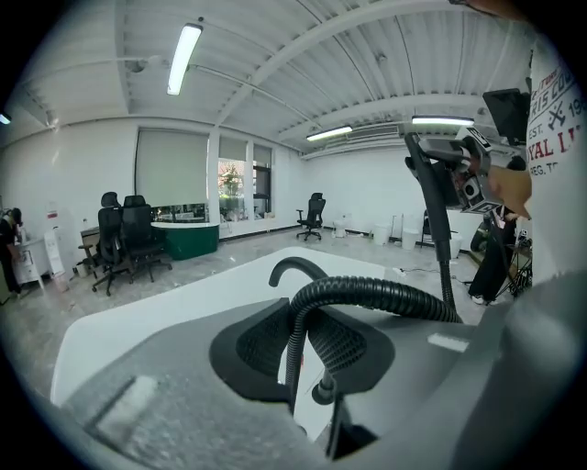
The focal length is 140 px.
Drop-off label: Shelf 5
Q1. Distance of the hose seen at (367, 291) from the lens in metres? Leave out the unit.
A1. 0.08

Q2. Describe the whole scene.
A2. A fisheye view shows a bright room with white walls, an exposed white ceiling and a grey floor. A white surface and black ribbed tubing fill the foreground, with black office chairs, a dark green tub-like object and windows farther back. People are partly visible at the left and right sides.

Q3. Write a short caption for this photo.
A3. A fisheye view from a device with black ribbed tubing looks out over a white-walled workspace.

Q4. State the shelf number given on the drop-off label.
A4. Shelf 5

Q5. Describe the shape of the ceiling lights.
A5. The ceiling lights are long, narrow rectangles.

